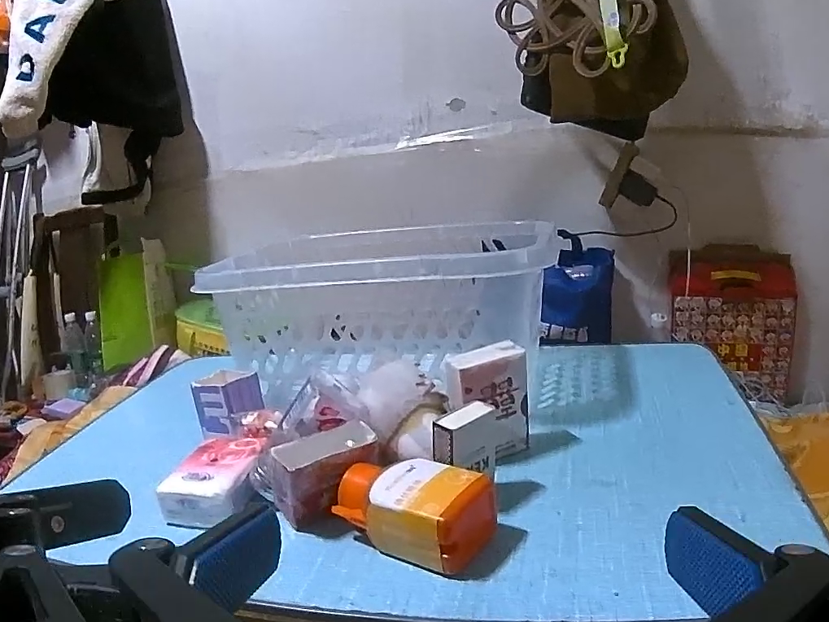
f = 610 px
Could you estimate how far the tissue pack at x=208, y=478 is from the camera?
I'd estimate 32.9 cm.
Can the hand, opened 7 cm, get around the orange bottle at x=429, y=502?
Yes
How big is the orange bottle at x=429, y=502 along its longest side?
Approximately 8.4 cm.
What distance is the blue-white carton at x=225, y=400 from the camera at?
It's roughly 40.3 cm from the lens.
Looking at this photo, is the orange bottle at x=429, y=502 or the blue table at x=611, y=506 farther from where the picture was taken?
Looks like the blue table.
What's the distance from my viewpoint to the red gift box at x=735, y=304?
Roughly 108.3 cm from the viewpoint.
